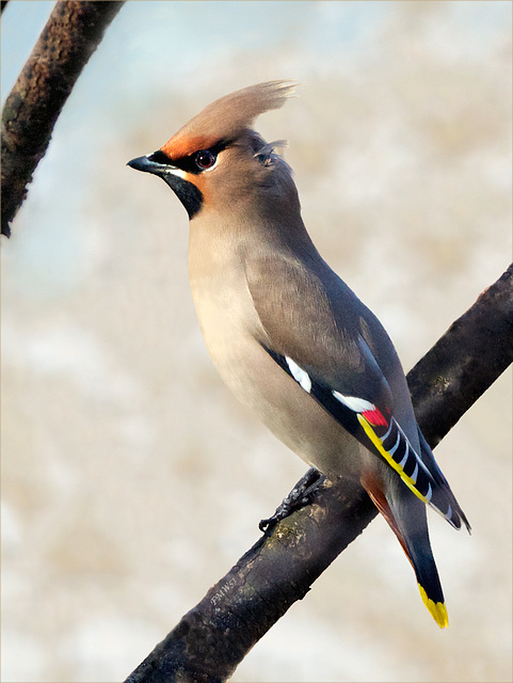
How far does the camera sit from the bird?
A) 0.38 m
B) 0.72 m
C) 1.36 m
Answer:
A
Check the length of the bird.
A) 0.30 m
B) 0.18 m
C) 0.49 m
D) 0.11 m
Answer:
B
